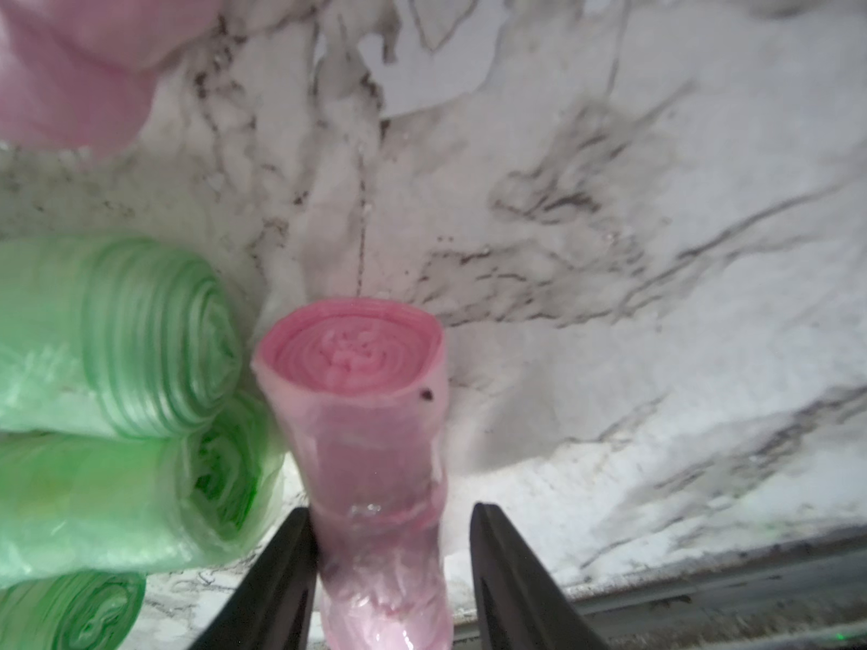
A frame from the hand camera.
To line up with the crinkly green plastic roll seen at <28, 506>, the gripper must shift left.
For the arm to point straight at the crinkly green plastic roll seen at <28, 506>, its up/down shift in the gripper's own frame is 10 mm up.
